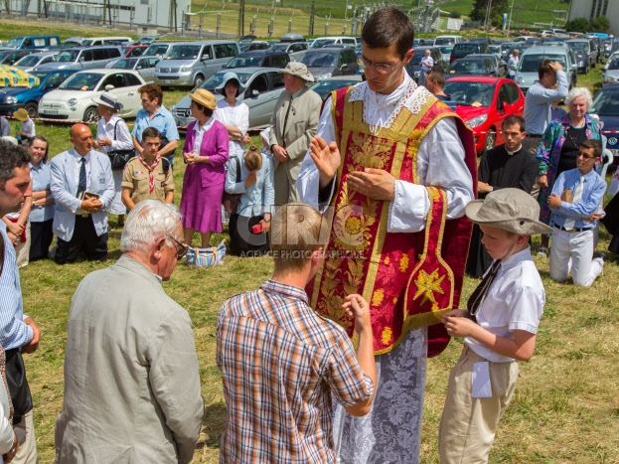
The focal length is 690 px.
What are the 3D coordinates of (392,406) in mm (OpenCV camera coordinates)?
(407, 853, 3379)

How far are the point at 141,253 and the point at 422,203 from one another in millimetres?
1298

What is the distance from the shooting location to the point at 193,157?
25.5 ft

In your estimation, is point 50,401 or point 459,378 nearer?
point 459,378

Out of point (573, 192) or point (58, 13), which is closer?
point (573, 192)

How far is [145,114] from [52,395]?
503 centimetres

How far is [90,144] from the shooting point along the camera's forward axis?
804cm

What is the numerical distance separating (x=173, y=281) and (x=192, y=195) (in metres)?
1.16

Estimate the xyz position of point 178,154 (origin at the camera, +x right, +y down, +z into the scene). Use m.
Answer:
(-2.74, -1.62, 14.41)

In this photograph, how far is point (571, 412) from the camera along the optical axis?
481 centimetres

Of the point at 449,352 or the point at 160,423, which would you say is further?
the point at 449,352

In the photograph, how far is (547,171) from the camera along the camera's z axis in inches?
324

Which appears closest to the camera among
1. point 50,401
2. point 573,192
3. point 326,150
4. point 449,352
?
point 326,150

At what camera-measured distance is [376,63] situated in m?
3.17

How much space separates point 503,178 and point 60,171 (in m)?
4.96

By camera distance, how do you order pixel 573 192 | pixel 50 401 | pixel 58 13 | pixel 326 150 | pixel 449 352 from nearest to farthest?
pixel 326 150 < pixel 50 401 < pixel 449 352 < pixel 573 192 < pixel 58 13

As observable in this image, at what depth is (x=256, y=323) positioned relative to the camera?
240 centimetres

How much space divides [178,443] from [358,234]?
1.29m

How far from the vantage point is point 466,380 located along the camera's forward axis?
3.23m

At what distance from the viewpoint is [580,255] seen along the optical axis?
736 centimetres

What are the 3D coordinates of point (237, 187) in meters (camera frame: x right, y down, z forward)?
(-0.85, -0.53, 8.19)

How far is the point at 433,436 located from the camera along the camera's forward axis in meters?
4.47

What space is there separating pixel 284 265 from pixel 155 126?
23.3ft
